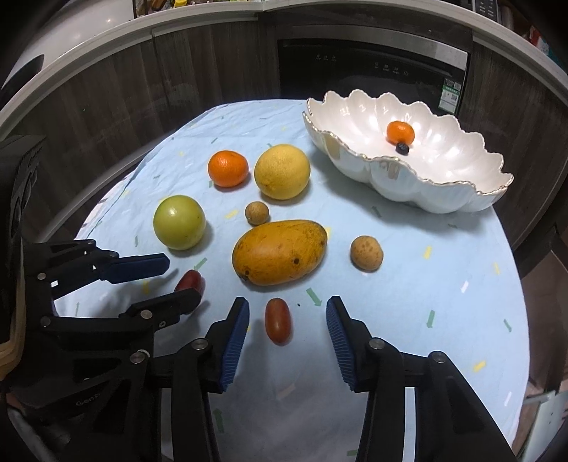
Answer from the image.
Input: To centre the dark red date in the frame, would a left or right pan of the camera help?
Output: Left
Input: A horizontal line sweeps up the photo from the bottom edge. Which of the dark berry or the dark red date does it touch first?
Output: The dark red date
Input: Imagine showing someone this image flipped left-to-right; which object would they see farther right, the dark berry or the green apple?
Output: The green apple
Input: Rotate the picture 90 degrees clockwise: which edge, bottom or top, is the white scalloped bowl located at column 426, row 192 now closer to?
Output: Bottom
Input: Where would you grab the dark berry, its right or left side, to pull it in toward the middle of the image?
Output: Left
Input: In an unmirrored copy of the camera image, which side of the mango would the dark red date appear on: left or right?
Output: Left
